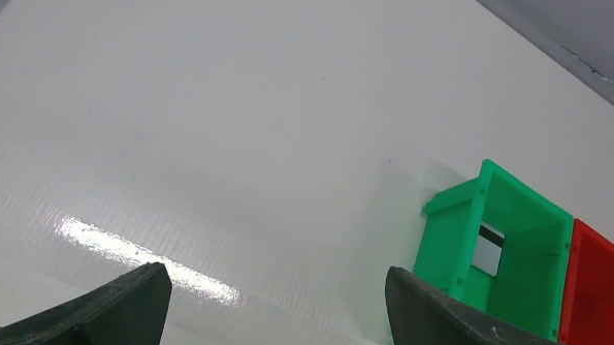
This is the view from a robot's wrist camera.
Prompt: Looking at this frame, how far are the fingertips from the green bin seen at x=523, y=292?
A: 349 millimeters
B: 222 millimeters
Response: A

